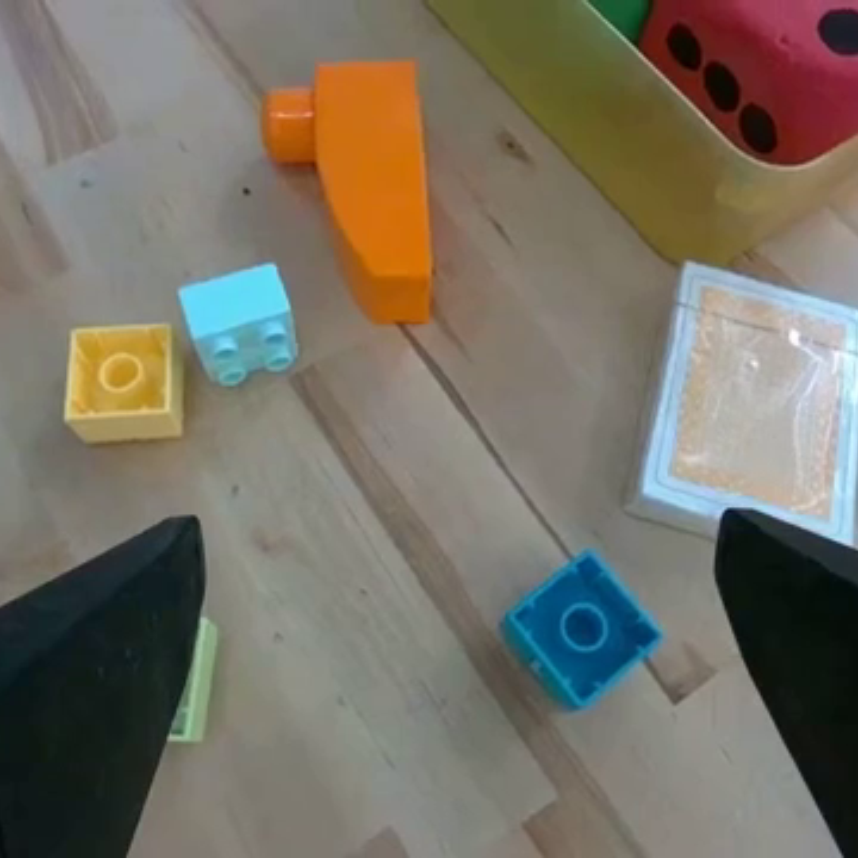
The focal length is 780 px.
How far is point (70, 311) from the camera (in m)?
0.273
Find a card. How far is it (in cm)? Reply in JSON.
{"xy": [756, 392], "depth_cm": 25.0}
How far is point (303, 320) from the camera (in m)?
0.276
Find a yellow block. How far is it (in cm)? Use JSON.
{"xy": [120, 380], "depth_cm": 24.6}
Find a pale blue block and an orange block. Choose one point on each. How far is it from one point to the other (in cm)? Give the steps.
Pale blue block: pixel (239, 322), depth ≈ 23.8 cm
Orange block: pixel (361, 177), depth ≈ 26.2 cm
Gap in the image plane ≈ 6.3 cm
Depth gap = 26.2 - 23.8 = 2.4 cm
Total distance = sqrt(gap in the image plane^2 + depth gap^2) = sqrt(6.3^2 + 2.4^2) = 6.7 cm
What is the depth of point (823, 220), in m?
0.303
